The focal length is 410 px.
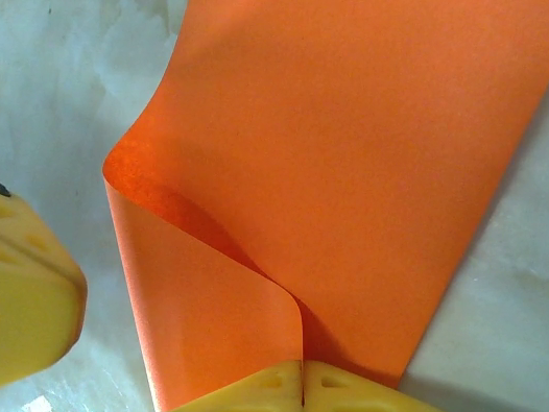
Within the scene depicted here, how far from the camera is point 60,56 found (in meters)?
0.163

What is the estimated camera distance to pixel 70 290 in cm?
7.5

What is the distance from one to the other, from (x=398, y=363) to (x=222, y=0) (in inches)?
3.96

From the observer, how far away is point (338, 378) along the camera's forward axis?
7.9 centimetres

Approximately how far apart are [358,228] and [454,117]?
0.094ft

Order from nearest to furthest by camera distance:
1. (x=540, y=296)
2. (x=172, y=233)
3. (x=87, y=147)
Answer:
(x=540, y=296) < (x=172, y=233) < (x=87, y=147)

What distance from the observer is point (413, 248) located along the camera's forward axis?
0.080m

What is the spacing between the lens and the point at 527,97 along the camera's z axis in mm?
71

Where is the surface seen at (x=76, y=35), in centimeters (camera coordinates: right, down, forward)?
(-7.2, -6.2, 15.6)

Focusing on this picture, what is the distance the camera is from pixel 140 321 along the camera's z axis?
0.122m

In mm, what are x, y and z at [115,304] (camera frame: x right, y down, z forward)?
(-52, 33, 137)

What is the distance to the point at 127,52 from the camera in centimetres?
13.8

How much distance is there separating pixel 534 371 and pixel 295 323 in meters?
0.048

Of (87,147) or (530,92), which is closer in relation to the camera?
(530,92)

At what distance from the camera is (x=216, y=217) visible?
10.8 centimetres

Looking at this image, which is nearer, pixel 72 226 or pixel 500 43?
pixel 500 43

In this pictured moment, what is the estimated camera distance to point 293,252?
3.73 inches

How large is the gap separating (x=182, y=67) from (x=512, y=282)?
0.326ft

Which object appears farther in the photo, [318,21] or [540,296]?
[318,21]

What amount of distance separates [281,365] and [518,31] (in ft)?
0.257

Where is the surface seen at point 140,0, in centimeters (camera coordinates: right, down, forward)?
(-4.2, -6.5, 13.5)

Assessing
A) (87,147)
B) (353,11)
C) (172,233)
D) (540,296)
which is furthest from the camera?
(87,147)

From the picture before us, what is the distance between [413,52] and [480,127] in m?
0.020
